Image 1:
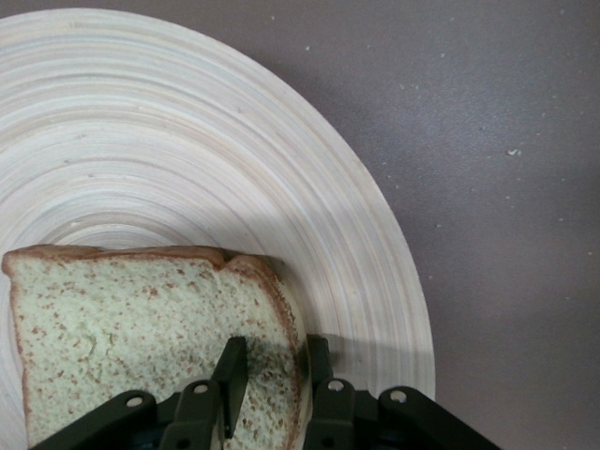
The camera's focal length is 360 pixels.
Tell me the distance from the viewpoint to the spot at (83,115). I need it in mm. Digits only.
162
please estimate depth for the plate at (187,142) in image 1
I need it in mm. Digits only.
159
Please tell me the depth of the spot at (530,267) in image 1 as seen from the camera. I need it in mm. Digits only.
169
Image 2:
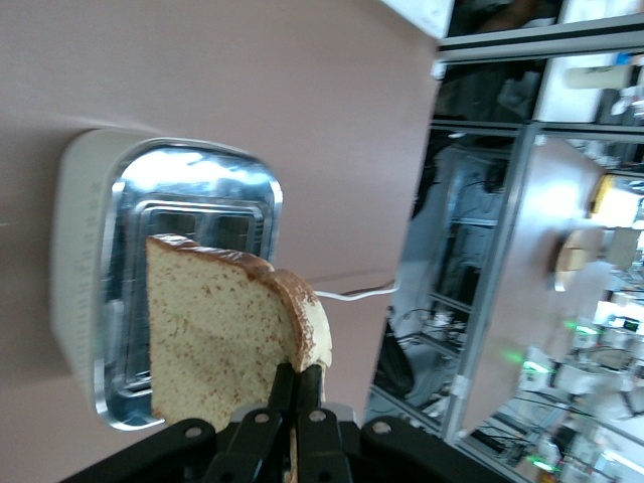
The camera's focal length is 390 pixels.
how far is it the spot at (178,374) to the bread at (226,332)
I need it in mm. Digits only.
47
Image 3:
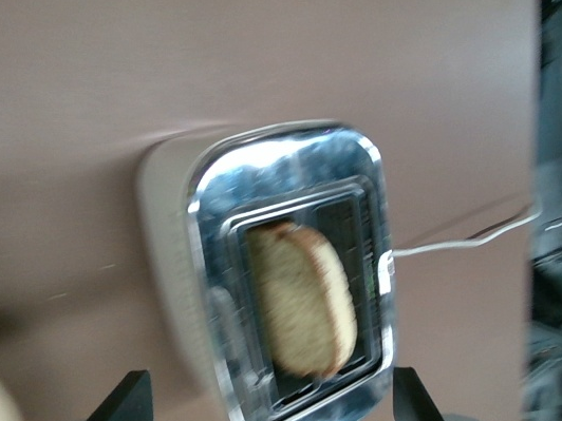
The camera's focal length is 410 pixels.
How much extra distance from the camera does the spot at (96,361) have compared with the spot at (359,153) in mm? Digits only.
111
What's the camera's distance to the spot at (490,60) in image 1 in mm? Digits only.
164
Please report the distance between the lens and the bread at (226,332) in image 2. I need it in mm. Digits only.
175
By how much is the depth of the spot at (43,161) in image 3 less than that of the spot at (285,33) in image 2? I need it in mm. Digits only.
170
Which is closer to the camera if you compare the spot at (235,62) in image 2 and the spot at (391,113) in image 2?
spot at (235,62) in image 2
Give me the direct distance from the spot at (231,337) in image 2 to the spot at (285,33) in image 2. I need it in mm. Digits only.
482
